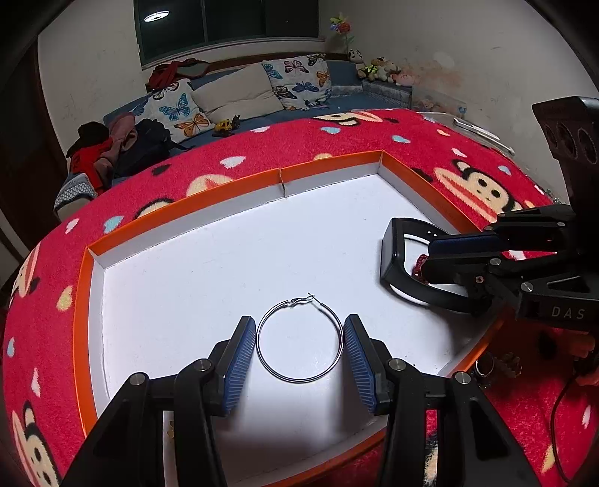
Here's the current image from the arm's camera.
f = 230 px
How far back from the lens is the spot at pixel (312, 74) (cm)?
Maybe 138.1 centimetres.
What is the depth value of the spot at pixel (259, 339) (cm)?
12.4 centimetres.
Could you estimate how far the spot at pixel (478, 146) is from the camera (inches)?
About 13.2 inches.
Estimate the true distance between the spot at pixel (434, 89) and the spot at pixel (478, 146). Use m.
~1.631 metres
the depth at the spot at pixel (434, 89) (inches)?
49.0 inches, roughly.
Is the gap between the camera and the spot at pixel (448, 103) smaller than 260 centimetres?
yes
